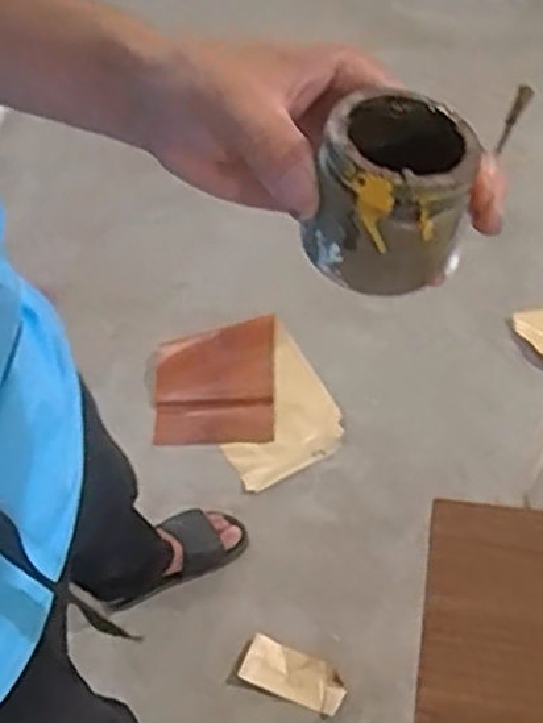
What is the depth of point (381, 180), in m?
0.27
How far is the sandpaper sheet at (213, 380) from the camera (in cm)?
155.9
